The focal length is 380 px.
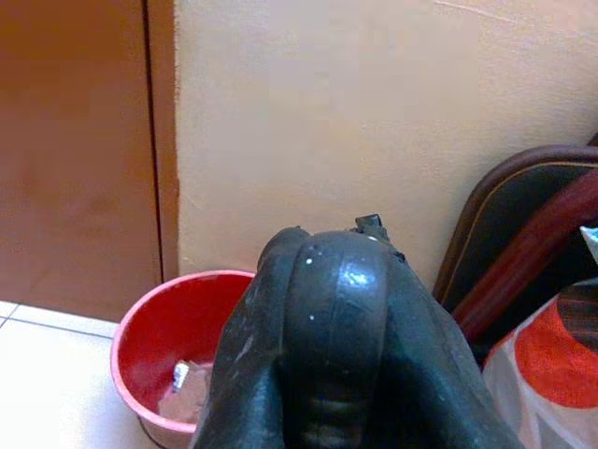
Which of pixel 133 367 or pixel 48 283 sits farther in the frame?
pixel 48 283

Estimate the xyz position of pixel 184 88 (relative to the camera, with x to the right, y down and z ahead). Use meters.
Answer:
(-0.155, -0.176, 0.508)

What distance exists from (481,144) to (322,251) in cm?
50.8

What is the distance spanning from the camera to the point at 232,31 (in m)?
0.455

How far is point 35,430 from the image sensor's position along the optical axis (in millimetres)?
702

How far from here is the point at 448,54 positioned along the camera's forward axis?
1.445 ft

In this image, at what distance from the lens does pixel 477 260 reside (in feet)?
1.745

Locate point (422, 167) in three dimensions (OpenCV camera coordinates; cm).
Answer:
(17.2, -7.2, 53.2)

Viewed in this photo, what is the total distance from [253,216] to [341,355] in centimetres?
57.7

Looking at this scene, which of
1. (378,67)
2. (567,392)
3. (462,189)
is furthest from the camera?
(462,189)

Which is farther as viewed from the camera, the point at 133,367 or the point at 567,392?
the point at 133,367

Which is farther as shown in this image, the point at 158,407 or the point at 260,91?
the point at 158,407

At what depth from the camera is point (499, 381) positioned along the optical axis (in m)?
0.475

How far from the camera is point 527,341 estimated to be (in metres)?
0.449

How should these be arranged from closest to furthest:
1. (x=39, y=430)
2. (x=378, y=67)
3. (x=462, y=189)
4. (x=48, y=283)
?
(x=378, y=67), (x=462, y=189), (x=39, y=430), (x=48, y=283)

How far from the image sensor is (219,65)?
0.483 m

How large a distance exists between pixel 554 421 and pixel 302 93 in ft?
1.506

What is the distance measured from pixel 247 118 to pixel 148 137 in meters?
0.160

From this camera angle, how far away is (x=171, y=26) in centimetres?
45.8

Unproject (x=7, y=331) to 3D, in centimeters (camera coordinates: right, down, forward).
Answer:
(-64.4, 24.7, 83.4)

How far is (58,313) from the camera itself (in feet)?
2.899

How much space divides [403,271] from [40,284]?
0.976 meters

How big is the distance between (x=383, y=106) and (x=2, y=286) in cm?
91.1
